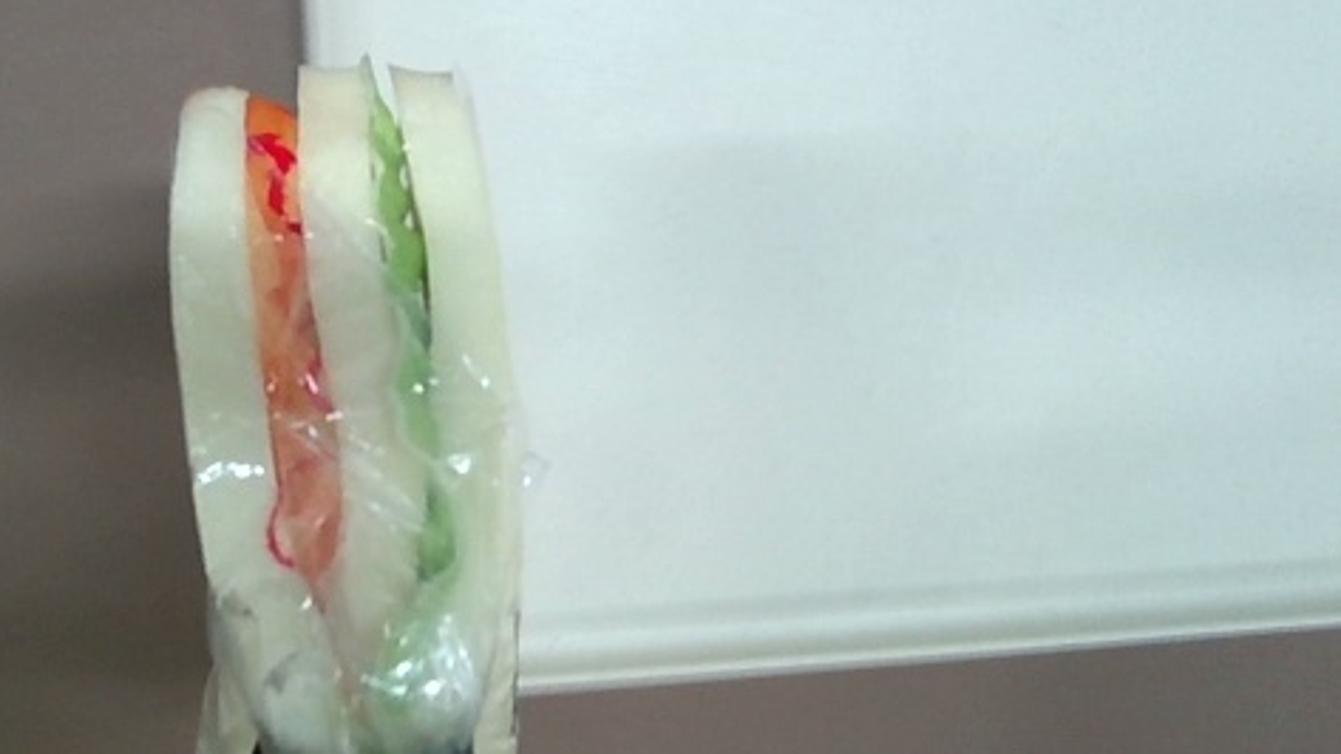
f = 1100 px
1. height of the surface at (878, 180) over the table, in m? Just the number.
0.000
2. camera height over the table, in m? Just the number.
0.325
